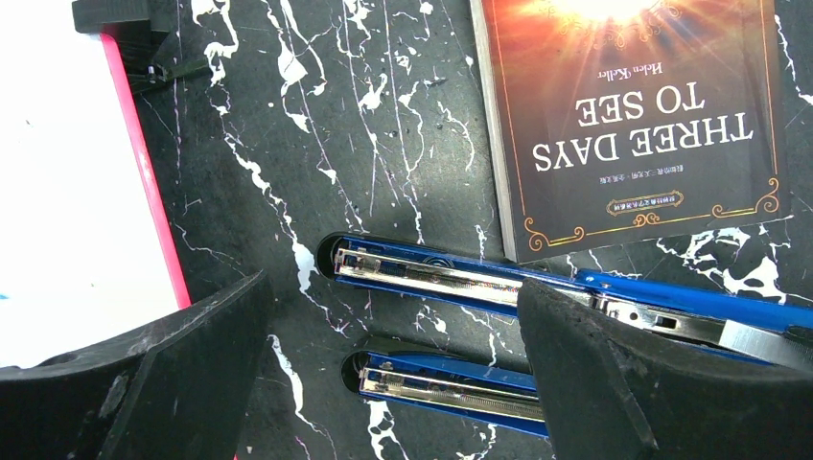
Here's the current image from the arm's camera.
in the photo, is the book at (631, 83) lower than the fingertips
no
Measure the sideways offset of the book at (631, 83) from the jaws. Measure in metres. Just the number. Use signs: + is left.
-0.12
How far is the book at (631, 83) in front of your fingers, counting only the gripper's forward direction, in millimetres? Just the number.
107
